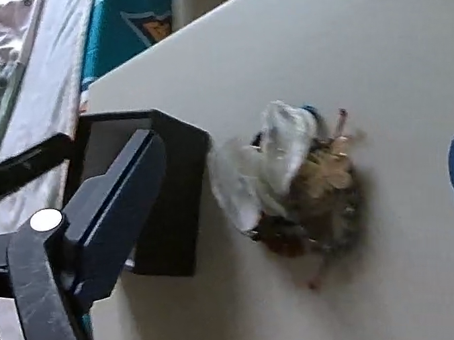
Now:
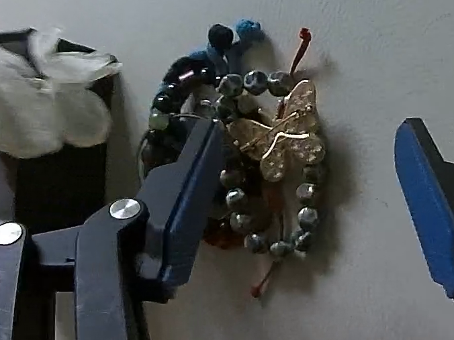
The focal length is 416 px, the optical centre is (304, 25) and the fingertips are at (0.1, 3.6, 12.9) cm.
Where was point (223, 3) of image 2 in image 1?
[287, 93]
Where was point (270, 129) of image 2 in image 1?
[322, 174]
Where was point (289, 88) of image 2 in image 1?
[332, 148]
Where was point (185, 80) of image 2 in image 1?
[266, 144]
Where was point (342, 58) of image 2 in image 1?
[369, 128]
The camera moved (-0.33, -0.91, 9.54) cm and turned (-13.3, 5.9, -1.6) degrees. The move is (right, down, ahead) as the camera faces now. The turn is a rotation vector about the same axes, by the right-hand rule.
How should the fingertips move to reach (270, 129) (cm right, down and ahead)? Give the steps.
Same point in image 1: (322, 174)
Lens distortion: too large to triangulate
Depth ≈ 15.6 cm
Right of the camera = (x − centre x) × depth / focal length = (270 − 304) × 15.6 / 416 = -1.3 cm
Down from the camera = (y − centre y) × depth / focal length = (129 − 25) × 15.6 / 416 = 3.9 cm
From the fingertips = (right, down, depth) − fingertips = (-1.3, 3.9, 15.6) − (0.1, 3.6, 12.9) = (-1.4, 0.3, 2.7) cm
Between the fingers? no
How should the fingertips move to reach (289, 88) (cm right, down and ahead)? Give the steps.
Same point in image 1: (332, 148)
Lens distortion: too large to triangulate
Depth ≈ 16.4 cm
Right of the camera = (x − centre x) × depth / focal length = (289 − 304) × 16.4 / 416 = -0.6 cm
Down from the camera = (y − centre y) × depth / focal length = (88 − 25) × 16.4 / 416 = 2.5 cm
From the fingertips = (right, down, depth) − fingertips = (-0.6, 2.5, 16.4) − (0.1, 3.6, 12.9) = (-0.7, -1.1, 3.5) cm
Between the fingers? no
